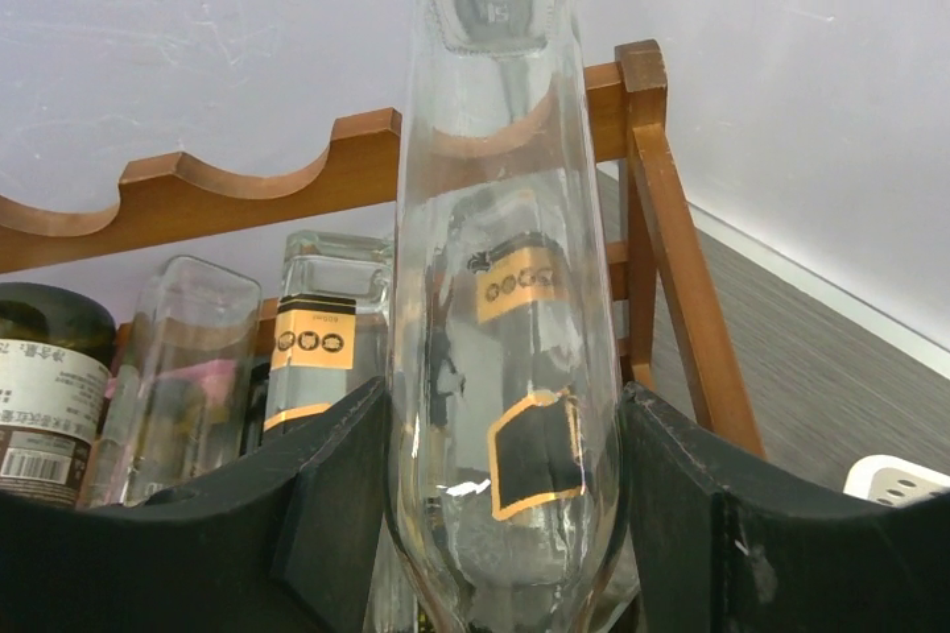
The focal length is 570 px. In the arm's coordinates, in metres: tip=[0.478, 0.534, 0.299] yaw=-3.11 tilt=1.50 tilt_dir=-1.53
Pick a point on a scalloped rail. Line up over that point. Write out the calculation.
Scalloped rail: at (186, 201)
Going straight down, the gripper lands at: (503, 392)
Error right in the picture: about -0.143 m
Error up in the picture: about 0.116 m
Picture right, in the arm's axes = (cos(yaw), sin(yaw)) = (cos(-3.11), sin(-3.11)) = (-1.000, -0.032)
Picture up, in the arm's axes = (-sin(yaw), cos(yaw)) = (0.032, -1.000)
Move = error right * picture right + error up * picture up = -0.143 * (-1.000, -0.032) + 0.116 * (0.032, -1.000) = (0.147, -0.111) m
Target = tip + move = (0.478, 0.534) + (0.147, -0.111) = (0.625, 0.423) m
Length of the move = sqrt(0.147^2 + (-0.111)^2) = 0.184 m
Already lined up (within 0.02 m)? 0.184 >= 0.02, so no
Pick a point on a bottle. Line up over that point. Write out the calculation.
Bottle: at (504, 517)
Going straight down, the gripper lands at: (503, 392)
Error right in the picture: about 0.002 m
Error up in the picture: about -0.035 m
Picture right, in the arm's axes = (cos(yaw), sin(yaw)) = (cos(-3.11), sin(-3.11)) = (-1.000, -0.032)
Picture up, in the arm's axes = (-sin(yaw), cos(yaw)) = (0.032, -1.000)
Move = error right * picture right + error up * picture up = 0.002 * (-1.000, -0.032) + (-0.035) * (0.032, -1.000) = (-0.003, 0.035) m
Target = tip + move = (0.478, 0.534) + (-0.003, 0.035) = (0.475, 0.569) m
Length of the move = sqrt((-0.003)^2 + 0.035^2) = 0.035 m
Already lined up (within 0.02 m)? 0.035 >= 0.02, so no
